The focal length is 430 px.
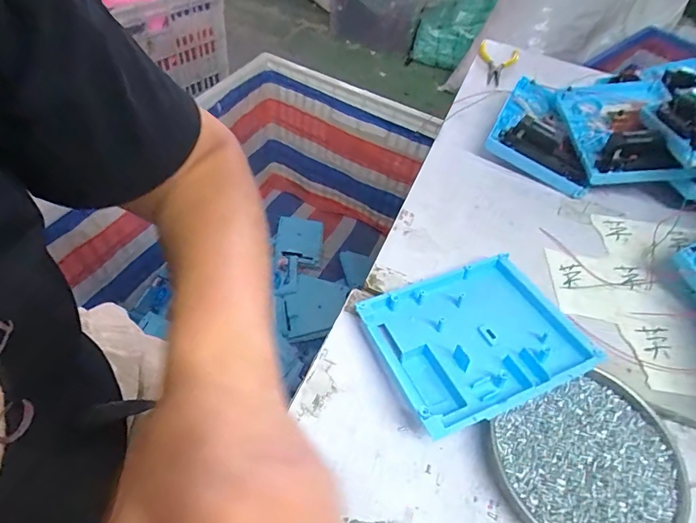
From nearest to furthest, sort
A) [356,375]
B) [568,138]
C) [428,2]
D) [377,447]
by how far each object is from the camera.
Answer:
[377,447], [356,375], [568,138], [428,2]

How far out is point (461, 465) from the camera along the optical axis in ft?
1.025

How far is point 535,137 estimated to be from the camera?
501mm

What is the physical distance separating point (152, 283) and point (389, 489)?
2.976ft

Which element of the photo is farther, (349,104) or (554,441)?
(349,104)

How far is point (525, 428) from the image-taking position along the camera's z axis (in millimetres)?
325

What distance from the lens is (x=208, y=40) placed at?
1.495 meters

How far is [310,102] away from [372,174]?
256mm

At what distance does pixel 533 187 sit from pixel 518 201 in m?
0.045

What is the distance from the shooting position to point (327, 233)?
142.4cm

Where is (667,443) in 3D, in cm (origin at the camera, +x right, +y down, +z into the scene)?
(23.7, 13.5, 31.6)

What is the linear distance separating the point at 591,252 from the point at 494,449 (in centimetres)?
25.5

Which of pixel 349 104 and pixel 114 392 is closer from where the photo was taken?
pixel 114 392

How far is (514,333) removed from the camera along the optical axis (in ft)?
1.171

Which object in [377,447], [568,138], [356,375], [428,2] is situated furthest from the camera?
[428,2]

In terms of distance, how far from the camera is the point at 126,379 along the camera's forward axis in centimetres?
36.5

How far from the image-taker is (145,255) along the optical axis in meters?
1.021

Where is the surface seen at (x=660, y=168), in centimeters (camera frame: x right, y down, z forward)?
(34.8, -10.3, 47.4)

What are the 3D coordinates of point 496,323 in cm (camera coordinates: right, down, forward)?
(12.7, 5.3, 36.5)

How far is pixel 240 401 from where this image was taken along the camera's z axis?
182 mm

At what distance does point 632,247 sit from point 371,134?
29.71 inches

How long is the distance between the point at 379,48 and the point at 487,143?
1719mm

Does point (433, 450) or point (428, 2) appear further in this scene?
point (428, 2)
